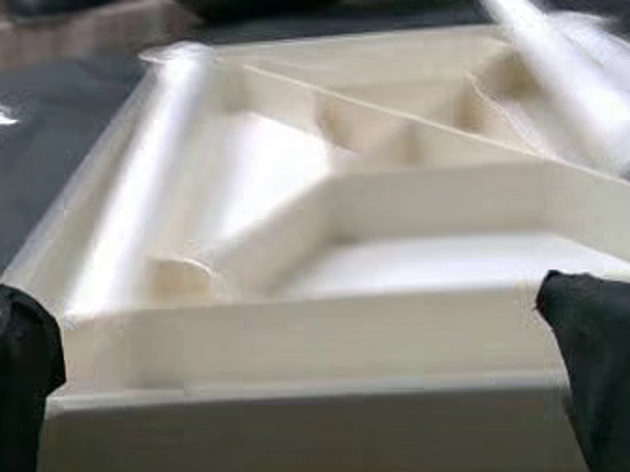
Which lies at the greater depth: the spot at pixel (574, 326) or the spot at pixel (68, 64)?
the spot at pixel (68, 64)
Tell me the distance from the viewpoint to the spot at pixel (606, 399). Answer in centimetres.
9.3 cm
Are the camera and the spot at pixel (578, 396) separated by more than 20 cm?
no
If I drew a straight line from the spot at pixel (606, 399) to the spot at pixel (578, 396), how long would it be? Answer in centimetres.
0.7 cm
